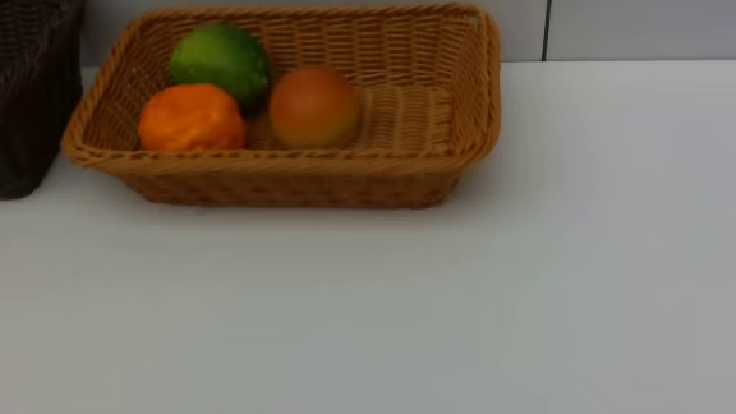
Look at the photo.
(1) To reach the dark basket @ (21, 17), which way would the red-yellow fruit @ (313, 104) need to slide across the image, right or left?
1. left
2. right
Solution: 1
(2) Hey, in this wrist-cam shot, is the red-yellow fruit @ (313, 104) down or up from the dark basket @ (21, 17)?
1. down
2. up
Solution: 1
(3) In camera-relative terms, what left/right, up/down and forward/back movement carries the dark basket @ (21, 17) to the position of the tan basket @ (422, 63)?
1. 324 millimeters right, then 36 millimeters down, then 0 millimeters back
2. 324 millimeters left, then 36 millimeters down, then 0 millimeters back
3. 324 millimeters right, then 36 millimeters up, then 0 millimeters back
4. 324 millimeters left, then 36 millimeters up, then 0 millimeters back
Solution: 1
